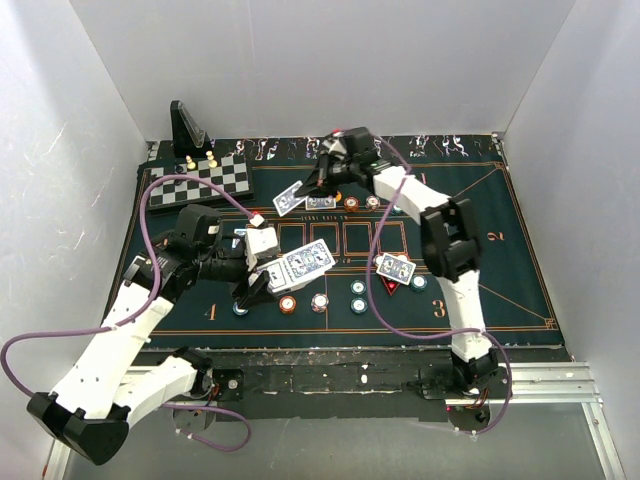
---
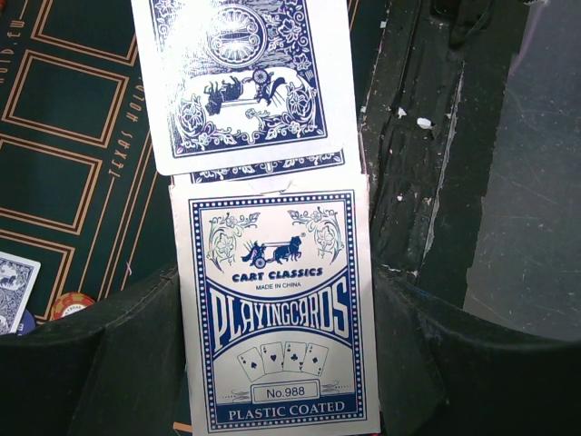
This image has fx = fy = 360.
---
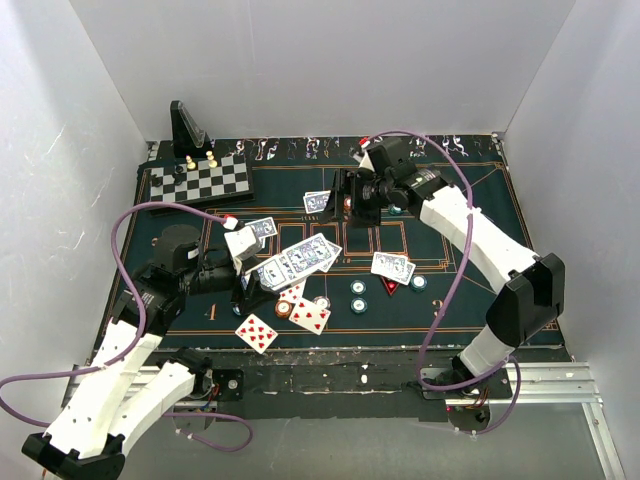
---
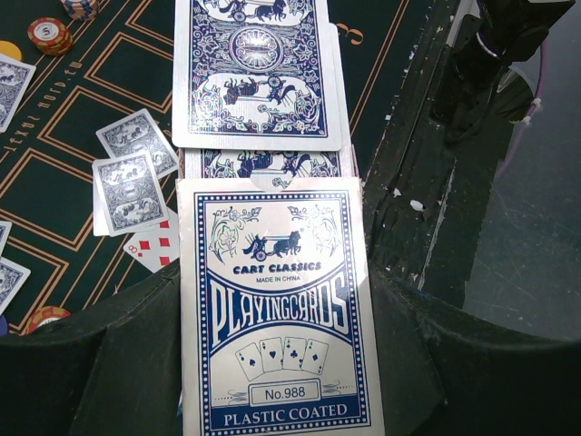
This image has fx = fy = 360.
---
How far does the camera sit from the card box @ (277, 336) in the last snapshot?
0.113m

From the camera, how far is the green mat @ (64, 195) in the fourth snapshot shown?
0.377m

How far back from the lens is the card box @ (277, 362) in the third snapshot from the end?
0.116m

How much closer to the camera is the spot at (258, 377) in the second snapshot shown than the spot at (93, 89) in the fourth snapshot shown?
0.299m

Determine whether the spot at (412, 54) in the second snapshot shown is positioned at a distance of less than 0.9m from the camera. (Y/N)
Y

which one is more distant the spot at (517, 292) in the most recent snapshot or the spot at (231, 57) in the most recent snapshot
the spot at (517, 292) in the most recent snapshot

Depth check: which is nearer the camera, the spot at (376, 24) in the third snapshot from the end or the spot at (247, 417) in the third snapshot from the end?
the spot at (247, 417) in the third snapshot from the end

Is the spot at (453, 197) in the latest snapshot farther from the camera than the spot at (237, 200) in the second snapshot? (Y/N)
Y

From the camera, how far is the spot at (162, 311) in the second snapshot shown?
0.097m

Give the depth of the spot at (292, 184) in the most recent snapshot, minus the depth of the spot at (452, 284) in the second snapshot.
-0.257m

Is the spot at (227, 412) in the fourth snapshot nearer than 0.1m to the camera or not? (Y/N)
Y

